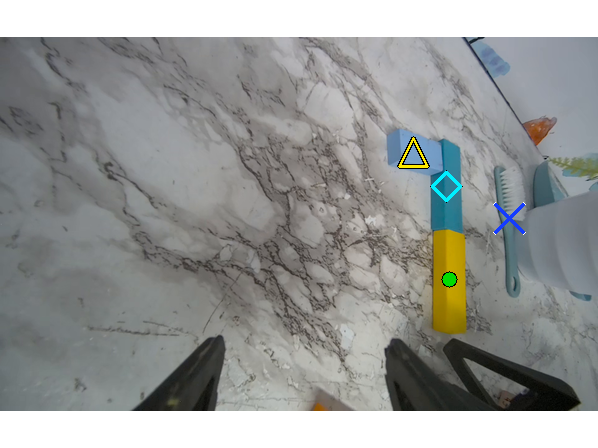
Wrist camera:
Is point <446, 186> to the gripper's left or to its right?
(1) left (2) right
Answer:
(2) right
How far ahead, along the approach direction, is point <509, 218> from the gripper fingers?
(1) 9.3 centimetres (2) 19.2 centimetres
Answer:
(2) 19.2 centimetres
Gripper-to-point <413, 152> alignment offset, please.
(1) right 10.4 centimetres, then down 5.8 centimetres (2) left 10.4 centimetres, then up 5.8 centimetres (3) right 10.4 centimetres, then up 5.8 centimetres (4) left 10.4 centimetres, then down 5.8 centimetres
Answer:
(3) right 10.4 centimetres, then up 5.8 centimetres
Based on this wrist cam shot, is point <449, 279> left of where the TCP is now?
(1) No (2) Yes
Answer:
(1) No
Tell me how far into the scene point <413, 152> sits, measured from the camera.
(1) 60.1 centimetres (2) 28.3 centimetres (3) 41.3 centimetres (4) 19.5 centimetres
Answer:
(4) 19.5 centimetres
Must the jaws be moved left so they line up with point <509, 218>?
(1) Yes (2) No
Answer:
(2) No
